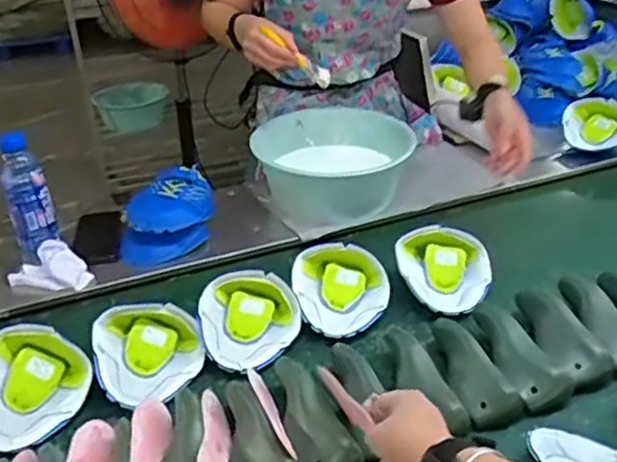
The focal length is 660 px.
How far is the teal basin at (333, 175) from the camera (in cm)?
130.6
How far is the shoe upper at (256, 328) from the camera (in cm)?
94.8
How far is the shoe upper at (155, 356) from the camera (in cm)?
89.3
